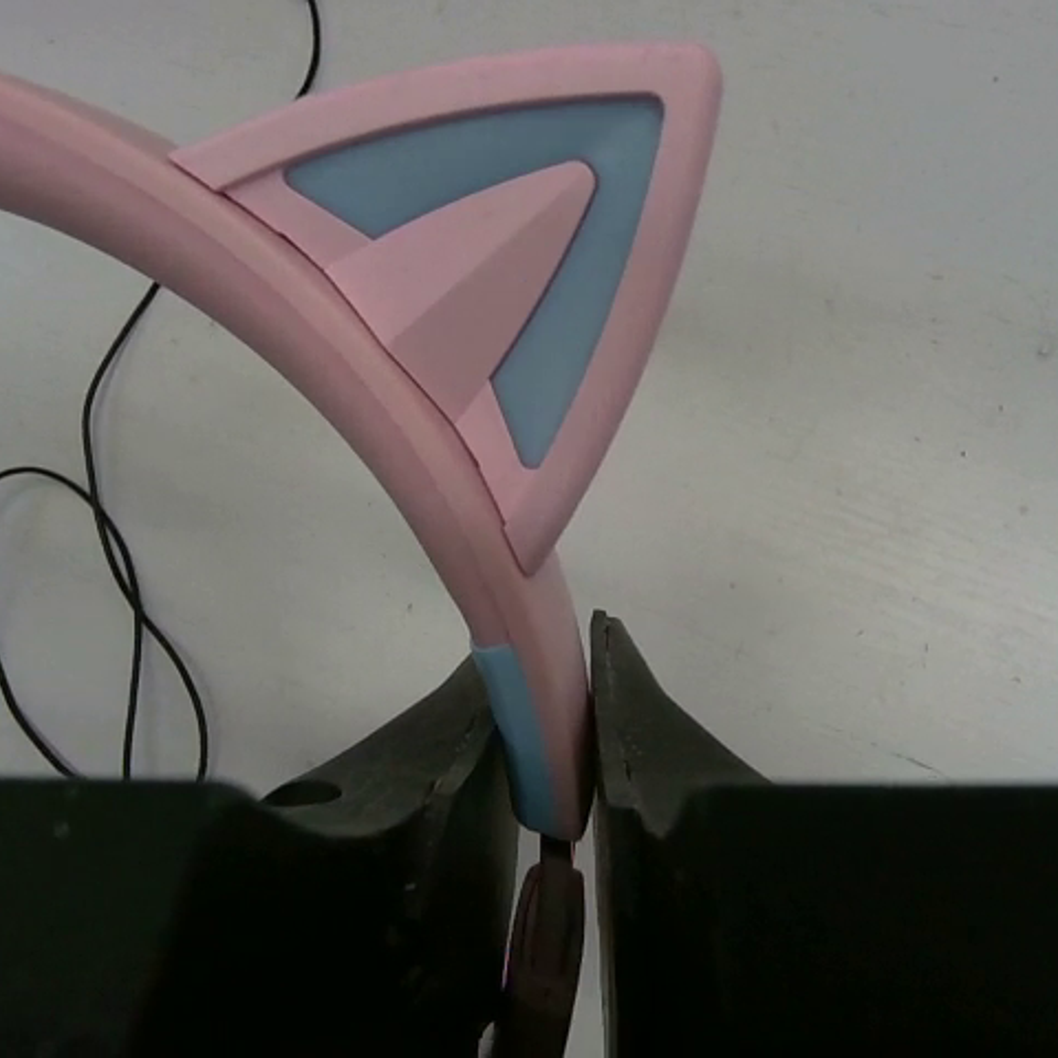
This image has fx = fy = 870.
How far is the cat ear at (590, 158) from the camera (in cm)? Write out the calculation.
True span ≈ 4.1 cm
Endpoints: (378, 341), (709, 57)
Span in pixels = sqrt((709 - 378)^2 + (341 - 57)^2) = 436 px
Distance from the camera = focal length * true span / span in pixels = 870 * 4.1 / 436 = 8.2 cm
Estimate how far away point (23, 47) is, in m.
0.389
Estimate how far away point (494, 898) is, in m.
0.094
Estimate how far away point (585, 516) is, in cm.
28.8
